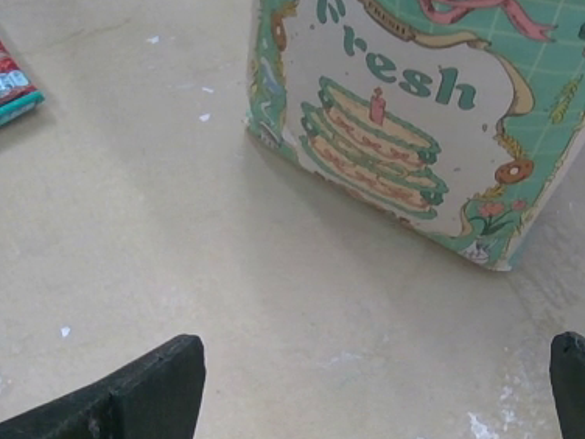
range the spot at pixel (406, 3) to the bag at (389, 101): 0.057 m.
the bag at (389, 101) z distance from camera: 0.302 m.
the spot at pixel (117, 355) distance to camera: 0.370 m.
